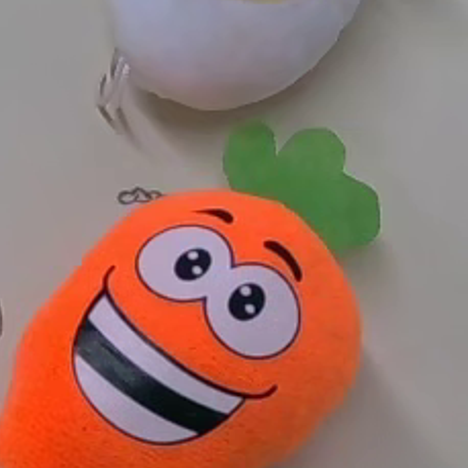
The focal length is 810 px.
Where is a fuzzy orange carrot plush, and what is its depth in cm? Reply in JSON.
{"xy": [186, 366], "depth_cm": 15.2}
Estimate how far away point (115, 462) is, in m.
0.149
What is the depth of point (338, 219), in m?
0.203
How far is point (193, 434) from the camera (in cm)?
15.0
